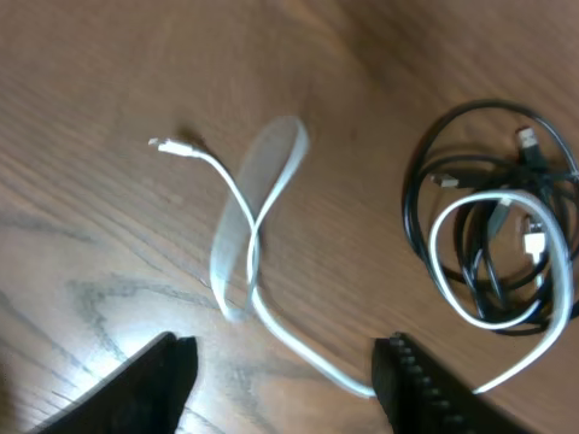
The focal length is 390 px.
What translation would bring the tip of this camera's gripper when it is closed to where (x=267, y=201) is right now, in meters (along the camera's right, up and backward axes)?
(-0.013, 0.044, -0.162)

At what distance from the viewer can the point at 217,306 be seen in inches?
10.11

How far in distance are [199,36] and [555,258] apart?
0.289m

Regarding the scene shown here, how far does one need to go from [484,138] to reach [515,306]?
0.410 ft

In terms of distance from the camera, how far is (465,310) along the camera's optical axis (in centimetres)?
28.2

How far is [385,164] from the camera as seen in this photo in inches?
10.55

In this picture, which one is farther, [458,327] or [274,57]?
[458,327]

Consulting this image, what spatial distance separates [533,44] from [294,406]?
0.306 metres

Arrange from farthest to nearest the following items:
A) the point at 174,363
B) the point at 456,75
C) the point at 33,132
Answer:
1. the point at 456,75
2. the point at 33,132
3. the point at 174,363

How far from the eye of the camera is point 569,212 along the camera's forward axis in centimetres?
29.0

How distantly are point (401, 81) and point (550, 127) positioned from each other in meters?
0.118

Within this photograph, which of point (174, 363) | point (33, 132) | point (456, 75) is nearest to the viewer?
point (174, 363)

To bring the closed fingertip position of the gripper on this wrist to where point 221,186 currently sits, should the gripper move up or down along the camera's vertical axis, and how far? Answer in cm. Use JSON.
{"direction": "up", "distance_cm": 5.4}

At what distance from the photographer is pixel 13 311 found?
9.37 inches

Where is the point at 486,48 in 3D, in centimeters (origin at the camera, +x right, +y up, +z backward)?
(13.8, 11.8, -27.3)

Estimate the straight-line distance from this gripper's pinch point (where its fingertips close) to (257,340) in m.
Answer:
0.175

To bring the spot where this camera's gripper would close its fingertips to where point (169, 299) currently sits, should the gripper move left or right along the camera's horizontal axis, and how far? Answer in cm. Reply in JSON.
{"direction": "left", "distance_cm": 7.6}

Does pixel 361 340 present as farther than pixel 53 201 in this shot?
Yes

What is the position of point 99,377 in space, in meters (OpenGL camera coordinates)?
(-0.122, -0.103, -0.248)

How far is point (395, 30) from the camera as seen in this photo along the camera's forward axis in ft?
0.863

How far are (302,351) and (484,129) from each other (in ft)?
0.659

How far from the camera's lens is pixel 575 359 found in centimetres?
30.0

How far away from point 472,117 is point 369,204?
9.6cm

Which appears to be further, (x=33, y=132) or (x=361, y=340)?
(x=361, y=340)

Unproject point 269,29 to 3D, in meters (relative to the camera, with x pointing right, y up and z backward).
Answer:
(-0.013, 0.121, -0.251)

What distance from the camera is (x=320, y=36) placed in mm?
256

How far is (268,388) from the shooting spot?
26.5 centimetres
